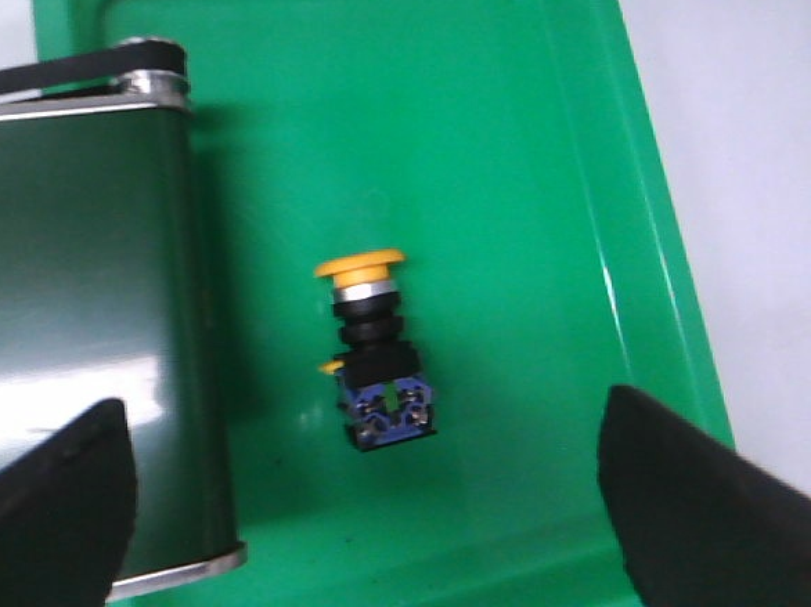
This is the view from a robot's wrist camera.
The green tray at [431, 101]: lateral and vertical shift needed to align the TCP? right 28 millimetres / up 26 millimetres
How far is the green tray at [431, 101] in front of your fingers, counting only the direction they point? 239 millimetres
